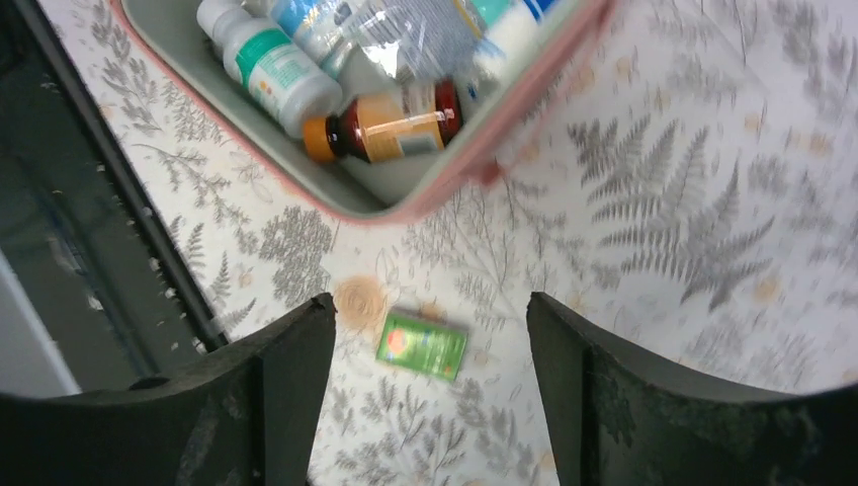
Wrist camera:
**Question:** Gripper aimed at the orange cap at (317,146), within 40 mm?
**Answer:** Nope.

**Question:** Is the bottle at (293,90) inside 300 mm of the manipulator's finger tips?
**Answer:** Yep.

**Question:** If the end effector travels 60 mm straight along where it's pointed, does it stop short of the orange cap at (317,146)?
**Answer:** Yep.

